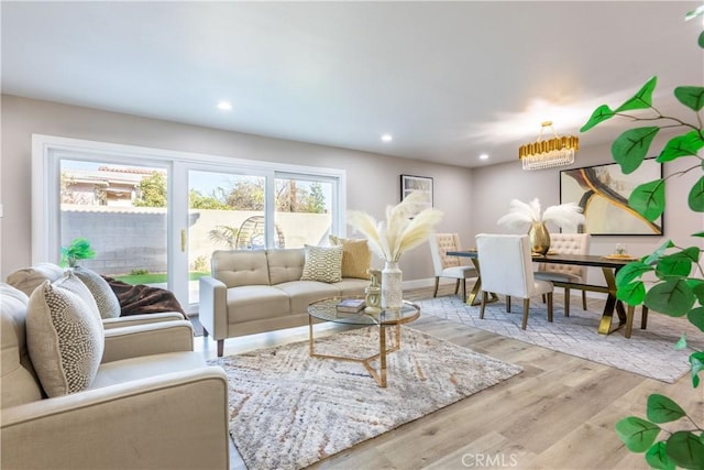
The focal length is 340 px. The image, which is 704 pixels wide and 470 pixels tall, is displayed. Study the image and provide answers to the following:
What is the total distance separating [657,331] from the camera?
10.9 feet

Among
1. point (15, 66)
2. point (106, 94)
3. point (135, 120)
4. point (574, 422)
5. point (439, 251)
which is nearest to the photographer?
point (574, 422)

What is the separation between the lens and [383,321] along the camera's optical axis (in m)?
2.17

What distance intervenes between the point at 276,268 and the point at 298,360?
129 centimetres

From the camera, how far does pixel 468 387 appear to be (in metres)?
2.16

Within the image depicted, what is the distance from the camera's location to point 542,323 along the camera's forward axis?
3652 millimetres

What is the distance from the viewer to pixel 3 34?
83.2 inches

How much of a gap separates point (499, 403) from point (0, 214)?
4.24m

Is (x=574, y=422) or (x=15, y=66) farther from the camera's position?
(x=15, y=66)

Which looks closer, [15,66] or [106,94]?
[15,66]

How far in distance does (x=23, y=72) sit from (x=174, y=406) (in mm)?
3098

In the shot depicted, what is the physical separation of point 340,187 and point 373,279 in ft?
9.12

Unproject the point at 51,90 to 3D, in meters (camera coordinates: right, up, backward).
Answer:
(-2.64, 1.27, -2.95)

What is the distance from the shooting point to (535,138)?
4.49m

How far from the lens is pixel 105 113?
3436 millimetres

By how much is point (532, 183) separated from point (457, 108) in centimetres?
308

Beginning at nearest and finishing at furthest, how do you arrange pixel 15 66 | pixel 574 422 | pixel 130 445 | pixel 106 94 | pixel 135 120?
pixel 130 445, pixel 574 422, pixel 15 66, pixel 106 94, pixel 135 120

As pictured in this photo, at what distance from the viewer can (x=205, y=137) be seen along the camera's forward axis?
4004 millimetres

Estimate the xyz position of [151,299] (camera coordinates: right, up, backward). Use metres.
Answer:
(-1.50, -0.49, -2.52)

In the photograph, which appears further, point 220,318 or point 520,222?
point 520,222

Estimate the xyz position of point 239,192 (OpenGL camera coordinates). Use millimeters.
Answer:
(-1464, 557, -4359)

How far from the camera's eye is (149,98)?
3127 millimetres

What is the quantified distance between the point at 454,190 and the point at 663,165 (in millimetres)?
2954
